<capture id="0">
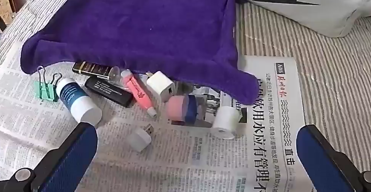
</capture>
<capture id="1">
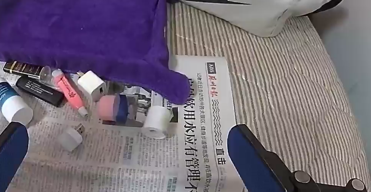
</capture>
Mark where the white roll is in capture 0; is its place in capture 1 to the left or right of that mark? left
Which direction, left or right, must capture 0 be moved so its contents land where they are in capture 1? left
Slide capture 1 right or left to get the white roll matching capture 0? right
